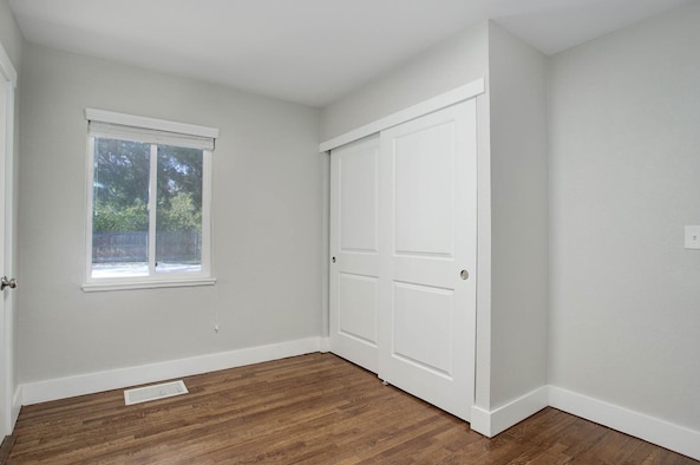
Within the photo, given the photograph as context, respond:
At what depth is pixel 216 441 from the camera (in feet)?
7.28

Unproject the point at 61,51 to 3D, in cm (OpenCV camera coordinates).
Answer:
(-212, -133, 283)

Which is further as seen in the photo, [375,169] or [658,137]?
[375,169]

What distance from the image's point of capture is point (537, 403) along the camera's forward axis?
2.65 metres

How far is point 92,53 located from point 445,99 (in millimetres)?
2632

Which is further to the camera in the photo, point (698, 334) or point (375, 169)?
point (375, 169)

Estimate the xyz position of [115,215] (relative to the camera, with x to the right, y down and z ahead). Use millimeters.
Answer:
(-1864, -136, 3062)

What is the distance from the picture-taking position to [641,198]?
2.34 metres

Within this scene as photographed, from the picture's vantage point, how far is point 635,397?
7.67ft

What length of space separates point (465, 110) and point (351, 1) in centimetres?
96

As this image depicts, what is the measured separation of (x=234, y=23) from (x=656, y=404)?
3457 mm

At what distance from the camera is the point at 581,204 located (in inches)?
103

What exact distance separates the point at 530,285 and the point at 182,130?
2992mm

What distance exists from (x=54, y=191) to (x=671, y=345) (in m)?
4.14

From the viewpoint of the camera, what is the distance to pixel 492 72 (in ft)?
7.83

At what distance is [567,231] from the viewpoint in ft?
8.85

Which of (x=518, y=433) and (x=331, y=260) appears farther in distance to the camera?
(x=331, y=260)

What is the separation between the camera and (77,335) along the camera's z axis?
287 cm

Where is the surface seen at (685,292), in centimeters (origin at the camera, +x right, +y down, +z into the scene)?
(189, 34, 216)

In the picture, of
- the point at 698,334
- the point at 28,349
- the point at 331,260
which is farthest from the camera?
the point at 331,260

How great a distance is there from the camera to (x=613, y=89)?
2481 mm

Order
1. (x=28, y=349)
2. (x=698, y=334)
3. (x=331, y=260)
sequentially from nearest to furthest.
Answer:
(x=698, y=334), (x=28, y=349), (x=331, y=260)

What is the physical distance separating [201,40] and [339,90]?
4.20 feet
